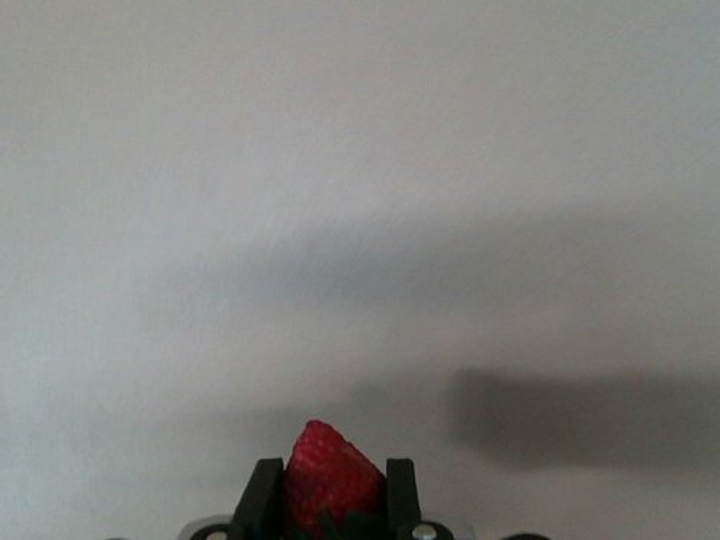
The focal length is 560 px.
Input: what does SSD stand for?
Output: Solid-state drive
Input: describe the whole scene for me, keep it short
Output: A strawberry sits between two black gripper fingers at the bottom of the frame. The rest is a plain, pale grey surface with soft shadows, the darkest one at the lower right.
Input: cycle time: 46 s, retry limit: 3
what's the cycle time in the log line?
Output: 46 s
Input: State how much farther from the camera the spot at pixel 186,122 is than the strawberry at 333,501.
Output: 85 mm
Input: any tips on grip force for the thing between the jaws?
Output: Grip lightly, it may bruise.
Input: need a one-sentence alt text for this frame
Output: A red strawberry between two black gripper fingers against a plain pale grey background.
